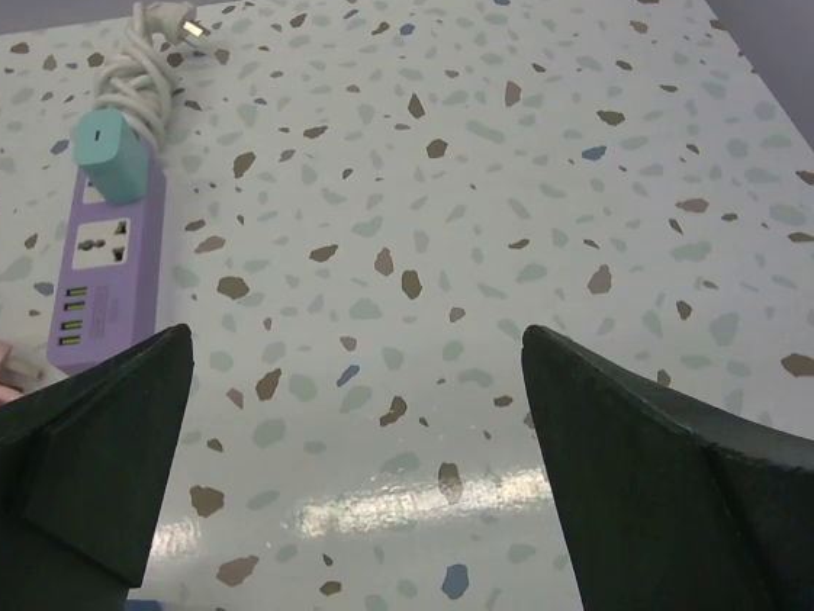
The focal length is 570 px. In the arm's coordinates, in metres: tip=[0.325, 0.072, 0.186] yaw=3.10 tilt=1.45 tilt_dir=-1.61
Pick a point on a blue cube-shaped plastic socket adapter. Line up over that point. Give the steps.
Blue cube-shaped plastic socket adapter: at (109, 153)
Going straight down, the gripper lands at: (388, 489)
Error right in the image ≈ -0.152 m
Error up in the image ≈ 0.172 m
Image right, in the arm's axes = (cos(yaw), sin(yaw)) = (cos(3.10), sin(3.10)) = (-0.999, 0.042)
Image up, in the arm's axes = (-sin(yaw), cos(yaw)) = (-0.042, -0.999)
Move = error right * image right + error up * image up = -0.152 * (-0.999, 0.042) + 0.172 * (-0.042, -0.999) = (0.145, -0.178) m
Goal = tip + move = (0.325, 0.072) + (0.145, -0.178) = (0.470, -0.106) m
Length of the move = sqrt(0.145^2 + (-0.178)^2) = 0.230 m
Lined up before the move (within 0.02 m)? 0.230 >= 0.02, so no
